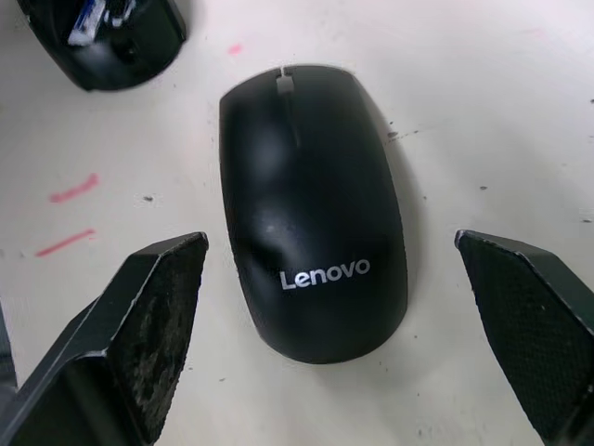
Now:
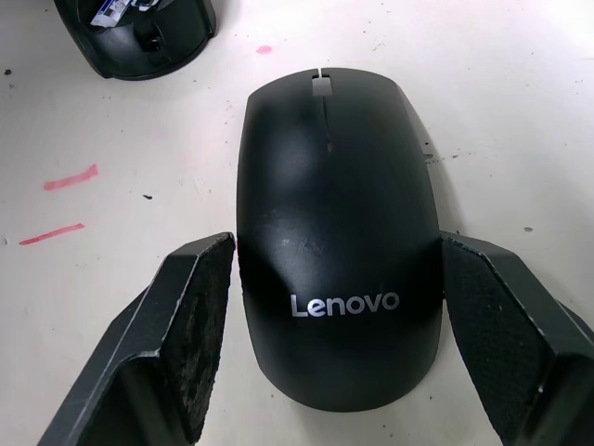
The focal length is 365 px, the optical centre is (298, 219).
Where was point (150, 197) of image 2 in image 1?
[151, 198]
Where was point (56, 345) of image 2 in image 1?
hidden
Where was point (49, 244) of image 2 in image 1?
[64, 252]
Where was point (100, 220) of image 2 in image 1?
[107, 225]
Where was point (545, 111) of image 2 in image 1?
[491, 82]
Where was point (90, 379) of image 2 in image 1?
on the gripper
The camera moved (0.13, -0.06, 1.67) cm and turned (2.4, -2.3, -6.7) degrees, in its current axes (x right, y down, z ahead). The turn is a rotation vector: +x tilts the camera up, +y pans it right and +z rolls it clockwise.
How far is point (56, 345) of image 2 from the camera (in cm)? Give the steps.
In image 1: hidden, so can't triangulate
Depth ≈ 11.5 cm
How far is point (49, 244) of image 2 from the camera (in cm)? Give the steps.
In image 1: (64, 252)
Lens distortion: small
With the camera's turn undone = (64, 252) rotated by (-2.4, 2.3, 6.7) degrees = (80, 240)
Parallax in x = 80 − 49 = 31 px
Pixels from centre = 80 − 298 = -218 px
Depth = (focal length × move right − pixels from centre × move ahead) / parallax = (365 × 0.13 − (-218) × 1.67) / 31 = (47.45 − (-364.06)) / 31 = 411.51 / 31 = 13.3 cm
